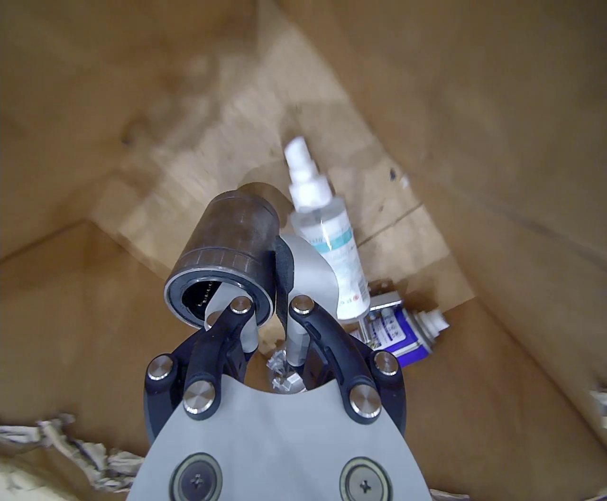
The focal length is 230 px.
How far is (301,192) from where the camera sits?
0.146m

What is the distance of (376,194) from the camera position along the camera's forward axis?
0.562ft

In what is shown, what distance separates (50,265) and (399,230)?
274 mm

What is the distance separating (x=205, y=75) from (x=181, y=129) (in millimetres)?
39

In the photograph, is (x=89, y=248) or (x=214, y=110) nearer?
(x=214, y=110)

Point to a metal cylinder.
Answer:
(227, 236)

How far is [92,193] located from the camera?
0.174 meters

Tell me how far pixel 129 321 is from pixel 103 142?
0.429 ft

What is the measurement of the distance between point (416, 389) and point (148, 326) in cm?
22.3

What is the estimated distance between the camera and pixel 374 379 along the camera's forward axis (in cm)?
7.0

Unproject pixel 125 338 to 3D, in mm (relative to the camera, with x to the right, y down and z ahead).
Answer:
(-123, 70, 167)

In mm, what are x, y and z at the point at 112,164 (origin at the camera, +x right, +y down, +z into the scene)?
(-132, -58, 164)

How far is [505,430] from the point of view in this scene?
13.1 centimetres

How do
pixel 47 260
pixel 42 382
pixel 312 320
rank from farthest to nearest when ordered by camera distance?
1. pixel 47 260
2. pixel 42 382
3. pixel 312 320

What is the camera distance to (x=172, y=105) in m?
0.151

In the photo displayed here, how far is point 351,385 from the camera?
0.066 metres

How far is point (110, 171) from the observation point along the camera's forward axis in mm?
168

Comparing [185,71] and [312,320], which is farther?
[185,71]
